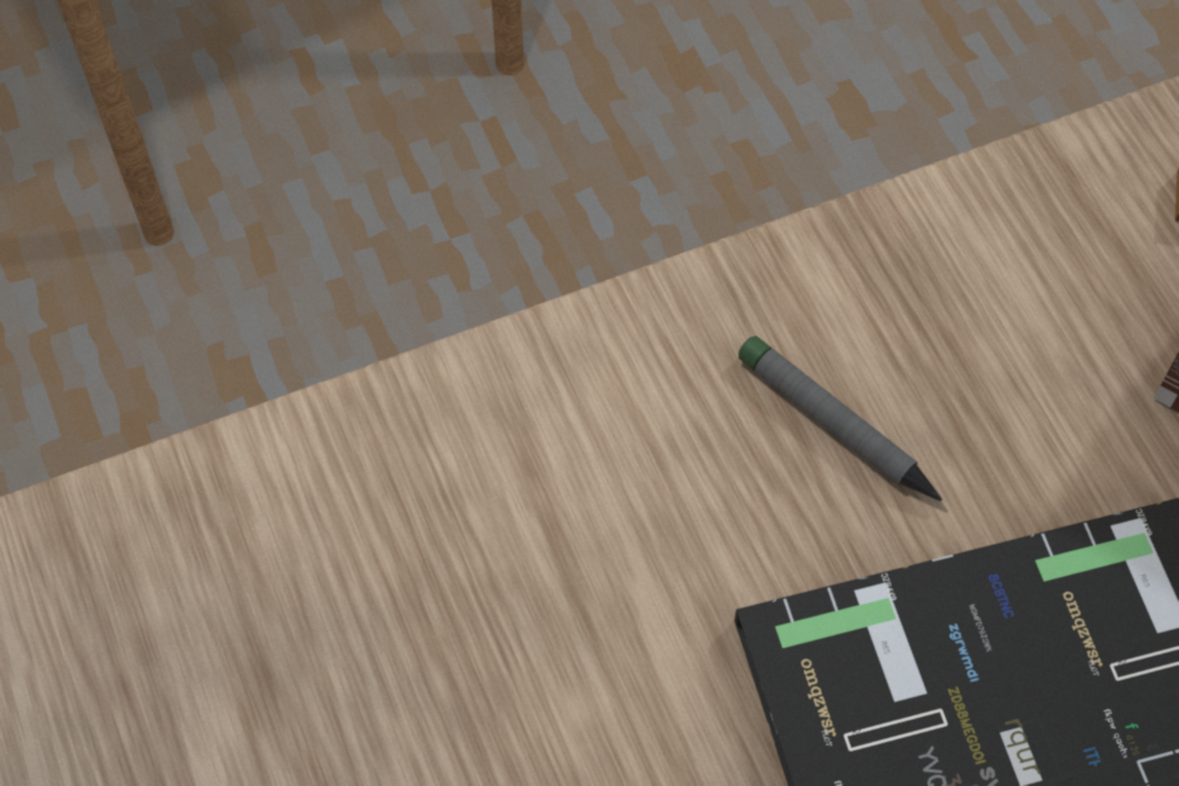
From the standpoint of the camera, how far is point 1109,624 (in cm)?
61.4

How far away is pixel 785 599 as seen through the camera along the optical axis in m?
0.618

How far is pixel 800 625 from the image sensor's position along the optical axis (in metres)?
0.613

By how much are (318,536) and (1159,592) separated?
27.5 centimetres

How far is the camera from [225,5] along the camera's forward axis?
6.325 ft

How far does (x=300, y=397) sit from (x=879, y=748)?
0.754ft

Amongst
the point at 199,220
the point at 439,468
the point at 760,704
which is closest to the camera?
the point at 760,704

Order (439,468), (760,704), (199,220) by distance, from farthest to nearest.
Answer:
(199,220), (439,468), (760,704)

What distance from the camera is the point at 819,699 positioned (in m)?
0.601

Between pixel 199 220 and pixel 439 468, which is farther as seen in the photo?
pixel 199 220

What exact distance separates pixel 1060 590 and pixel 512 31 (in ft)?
4.251

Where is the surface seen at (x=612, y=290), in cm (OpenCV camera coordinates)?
(0.8, -3.7, 68.7)

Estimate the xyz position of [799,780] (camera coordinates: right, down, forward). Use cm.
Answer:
(6.4, 11.9, 58.9)

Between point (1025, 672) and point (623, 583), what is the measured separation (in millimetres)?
132

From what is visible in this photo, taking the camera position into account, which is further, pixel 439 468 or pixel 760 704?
pixel 439 468

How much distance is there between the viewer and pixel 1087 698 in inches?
23.69

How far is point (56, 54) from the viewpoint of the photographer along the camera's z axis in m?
1.897

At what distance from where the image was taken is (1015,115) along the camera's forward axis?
6.108ft

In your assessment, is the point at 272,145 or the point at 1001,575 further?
the point at 272,145

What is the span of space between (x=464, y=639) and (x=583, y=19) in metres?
1.373

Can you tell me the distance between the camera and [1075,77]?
1884 millimetres

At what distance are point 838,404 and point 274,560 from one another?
196 millimetres

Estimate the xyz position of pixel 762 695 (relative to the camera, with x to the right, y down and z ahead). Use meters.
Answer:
(0.055, 0.096, 0.612)
